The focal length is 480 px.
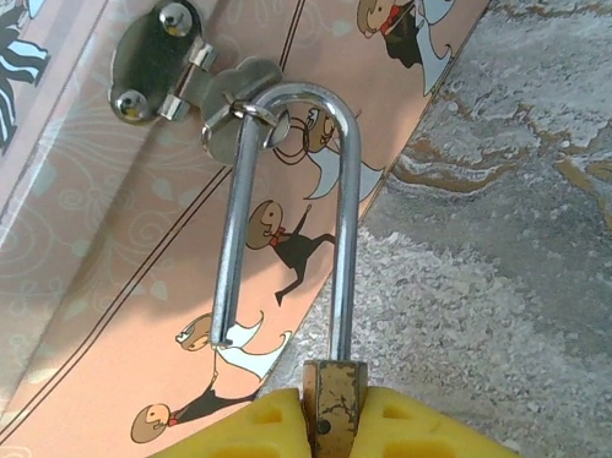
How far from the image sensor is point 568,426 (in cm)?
9.3

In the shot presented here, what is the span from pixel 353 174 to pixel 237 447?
50 mm

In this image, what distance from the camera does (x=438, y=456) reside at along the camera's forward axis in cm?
6.9

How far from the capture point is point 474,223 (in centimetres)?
11.8

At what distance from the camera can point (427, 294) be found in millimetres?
121

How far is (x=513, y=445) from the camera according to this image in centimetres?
9.8

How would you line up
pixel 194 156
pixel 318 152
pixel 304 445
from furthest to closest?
pixel 318 152 → pixel 194 156 → pixel 304 445

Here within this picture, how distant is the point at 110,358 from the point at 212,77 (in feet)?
0.202

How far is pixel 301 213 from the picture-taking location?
0.118 m

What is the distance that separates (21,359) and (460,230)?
99mm

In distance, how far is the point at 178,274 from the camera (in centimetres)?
10.3

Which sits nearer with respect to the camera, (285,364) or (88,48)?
(88,48)

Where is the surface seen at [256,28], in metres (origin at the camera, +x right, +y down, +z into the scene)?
(-0.009, -0.037, 0.089)

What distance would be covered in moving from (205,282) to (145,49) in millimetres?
51

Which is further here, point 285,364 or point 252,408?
point 285,364

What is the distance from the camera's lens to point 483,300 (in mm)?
111

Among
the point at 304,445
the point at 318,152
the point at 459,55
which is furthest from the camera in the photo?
the point at 459,55

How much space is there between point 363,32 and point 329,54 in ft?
0.036

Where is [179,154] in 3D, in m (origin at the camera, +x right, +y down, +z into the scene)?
(-0.023, -0.014, 0.090)

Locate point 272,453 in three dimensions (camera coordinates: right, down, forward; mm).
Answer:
(-5, 33, 70)

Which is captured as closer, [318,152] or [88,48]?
[88,48]

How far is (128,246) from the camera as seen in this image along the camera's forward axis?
9.2 centimetres

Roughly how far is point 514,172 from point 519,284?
0.028 m
